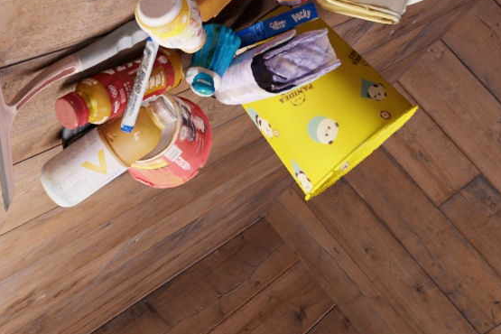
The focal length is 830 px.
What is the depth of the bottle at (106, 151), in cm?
106.3
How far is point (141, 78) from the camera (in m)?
0.969
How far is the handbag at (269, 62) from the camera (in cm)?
114.5
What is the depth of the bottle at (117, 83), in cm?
101.1
